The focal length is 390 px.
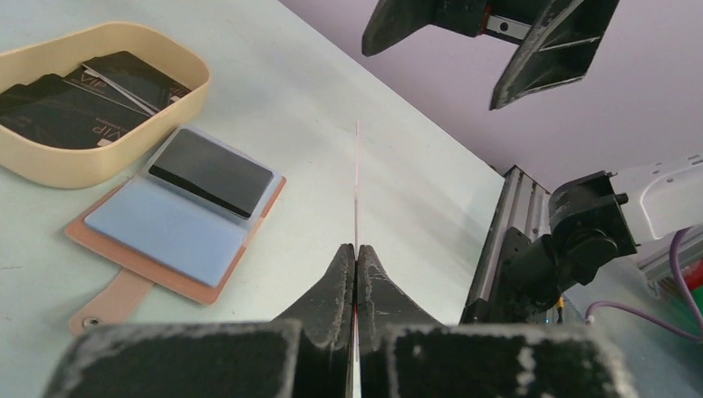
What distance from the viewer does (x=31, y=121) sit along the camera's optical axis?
283 millimetres

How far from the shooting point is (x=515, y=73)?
193 millimetres

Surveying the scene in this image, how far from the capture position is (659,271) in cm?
65.2

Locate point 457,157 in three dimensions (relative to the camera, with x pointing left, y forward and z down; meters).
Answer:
(-0.169, 0.619, -0.066)

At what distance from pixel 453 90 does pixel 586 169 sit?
269mm

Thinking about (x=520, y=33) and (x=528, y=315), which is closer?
(x=520, y=33)

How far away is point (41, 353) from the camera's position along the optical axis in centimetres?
21.0

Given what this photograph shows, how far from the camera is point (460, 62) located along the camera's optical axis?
0.670m

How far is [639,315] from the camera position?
0.548 meters

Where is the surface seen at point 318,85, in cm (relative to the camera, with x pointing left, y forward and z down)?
(4.7, 56.0, -16.1)

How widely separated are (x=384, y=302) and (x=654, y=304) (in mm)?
718

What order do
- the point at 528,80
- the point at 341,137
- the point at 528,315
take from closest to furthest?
the point at 528,80, the point at 528,315, the point at 341,137

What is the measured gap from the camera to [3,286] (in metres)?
0.223

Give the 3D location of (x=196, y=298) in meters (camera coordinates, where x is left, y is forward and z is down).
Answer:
(0.104, 0.262, 0.067)

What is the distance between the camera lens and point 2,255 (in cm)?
23.3

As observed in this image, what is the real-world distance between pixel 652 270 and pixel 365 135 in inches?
22.29

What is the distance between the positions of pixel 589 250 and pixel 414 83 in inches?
18.06

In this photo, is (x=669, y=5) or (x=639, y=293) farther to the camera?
(x=639, y=293)

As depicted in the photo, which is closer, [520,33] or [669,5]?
[520,33]

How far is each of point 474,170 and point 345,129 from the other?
0.770 ft

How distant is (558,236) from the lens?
382mm

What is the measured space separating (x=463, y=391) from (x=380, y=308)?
0.055m

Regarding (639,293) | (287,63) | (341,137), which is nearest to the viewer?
(341,137)
